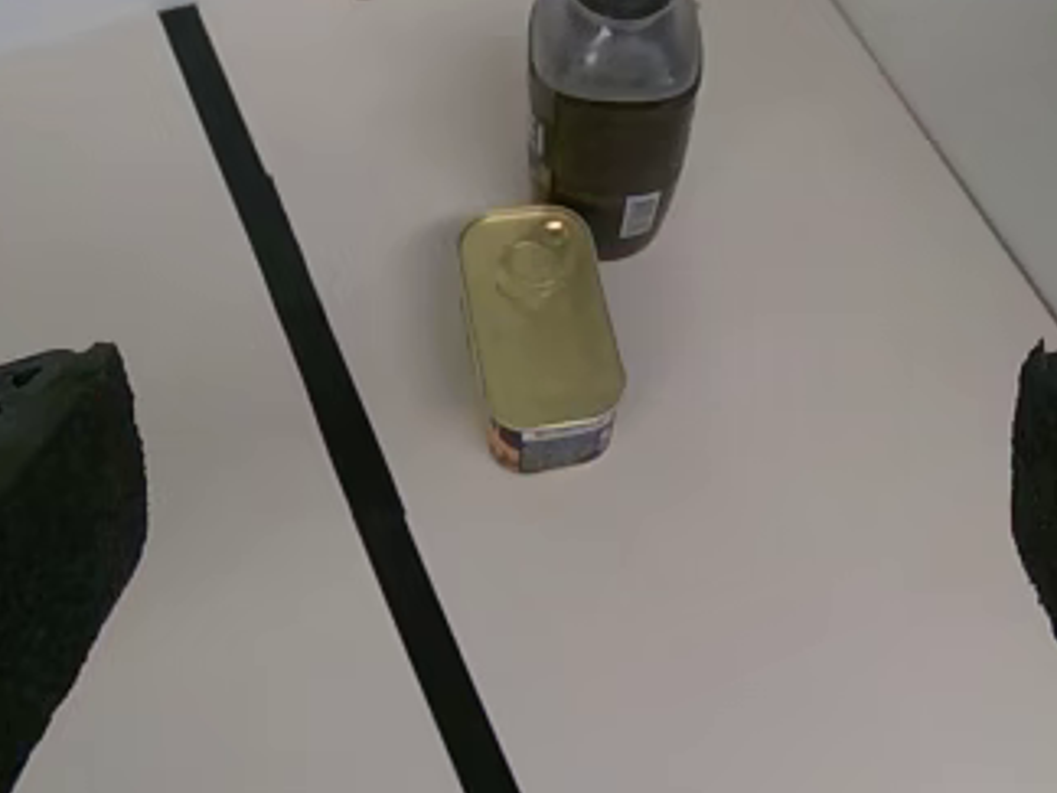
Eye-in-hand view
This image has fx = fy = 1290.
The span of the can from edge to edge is 5 centimeters.
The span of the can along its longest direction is 11 centimeters.
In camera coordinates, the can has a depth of 51 centimeters.
